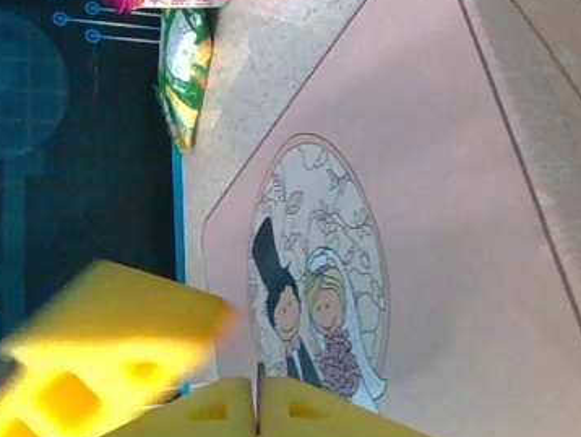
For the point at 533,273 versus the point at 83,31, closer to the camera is the point at 533,273.
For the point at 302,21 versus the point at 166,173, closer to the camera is the point at 302,21.
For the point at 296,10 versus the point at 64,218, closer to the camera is the point at 296,10.
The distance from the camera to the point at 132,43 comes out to 0.78 meters.
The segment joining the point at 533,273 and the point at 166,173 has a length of 0.67 meters.
